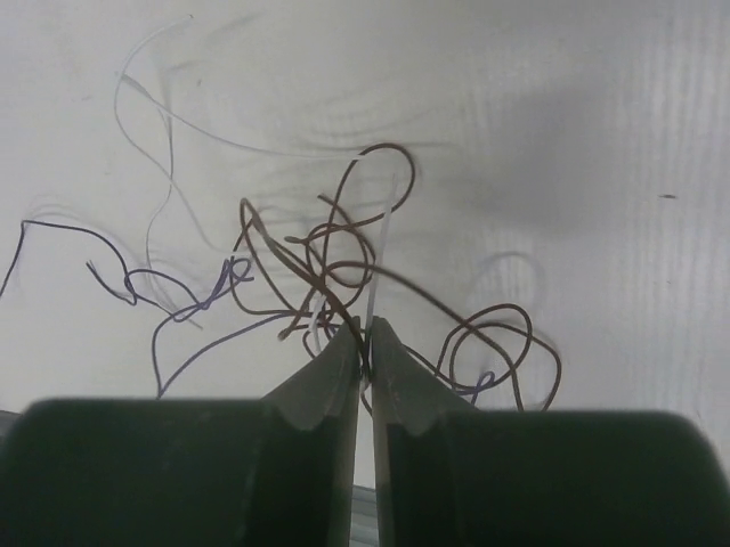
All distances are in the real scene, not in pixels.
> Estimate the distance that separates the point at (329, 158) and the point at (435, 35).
69 mm
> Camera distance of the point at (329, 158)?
209 mm
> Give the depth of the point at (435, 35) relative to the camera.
170 mm
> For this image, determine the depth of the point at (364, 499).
304 mm
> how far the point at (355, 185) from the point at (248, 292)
100 mm
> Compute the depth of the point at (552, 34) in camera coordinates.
155 mm
